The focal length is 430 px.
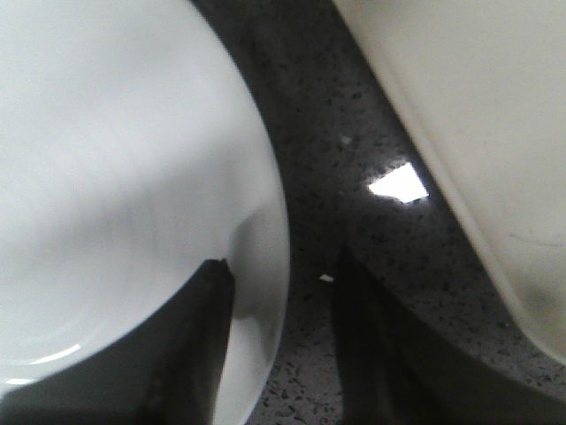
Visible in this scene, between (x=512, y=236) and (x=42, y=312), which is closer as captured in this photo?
(x=512, y=236)

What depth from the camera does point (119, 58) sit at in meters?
0.120

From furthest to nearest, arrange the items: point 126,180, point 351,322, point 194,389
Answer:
1. point 126,180
2. point 351,322
3. point 194,389

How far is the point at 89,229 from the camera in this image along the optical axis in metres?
0.130

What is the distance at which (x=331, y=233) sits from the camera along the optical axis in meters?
0.124

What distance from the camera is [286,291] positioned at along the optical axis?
126 mm

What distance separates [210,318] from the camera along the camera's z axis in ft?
0.314

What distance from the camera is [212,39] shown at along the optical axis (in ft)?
0.381

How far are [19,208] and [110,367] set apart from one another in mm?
84

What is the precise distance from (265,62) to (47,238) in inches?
3.29

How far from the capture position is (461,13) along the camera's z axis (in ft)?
0.358

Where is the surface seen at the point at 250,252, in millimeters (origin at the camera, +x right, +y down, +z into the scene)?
(-10, 17, 125)

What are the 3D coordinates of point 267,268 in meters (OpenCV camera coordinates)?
(-0.005, 0.022, 0.125)

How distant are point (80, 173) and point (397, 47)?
3.73 inches

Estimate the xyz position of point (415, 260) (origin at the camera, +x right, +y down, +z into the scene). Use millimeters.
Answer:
(37, 19, 123)

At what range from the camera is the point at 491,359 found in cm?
12.5

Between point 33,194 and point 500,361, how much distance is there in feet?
0.473

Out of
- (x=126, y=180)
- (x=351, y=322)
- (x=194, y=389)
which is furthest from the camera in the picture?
(x=126, y=180)

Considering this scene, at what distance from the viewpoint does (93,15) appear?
117 millimetres

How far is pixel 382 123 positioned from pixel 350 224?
0.096ft

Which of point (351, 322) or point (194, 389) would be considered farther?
point (351, 322)

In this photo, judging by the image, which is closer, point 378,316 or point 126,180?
point 378,316
